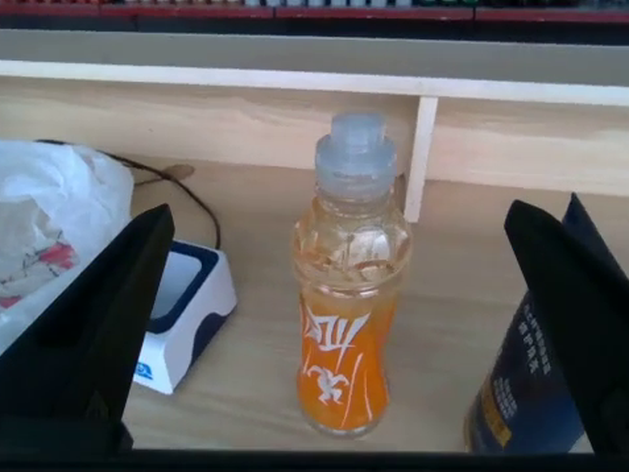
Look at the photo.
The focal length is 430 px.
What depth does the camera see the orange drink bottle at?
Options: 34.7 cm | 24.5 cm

24.5 cm

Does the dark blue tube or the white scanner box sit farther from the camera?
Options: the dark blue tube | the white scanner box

the white scanner box

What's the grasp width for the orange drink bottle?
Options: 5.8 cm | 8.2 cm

5.8 cm

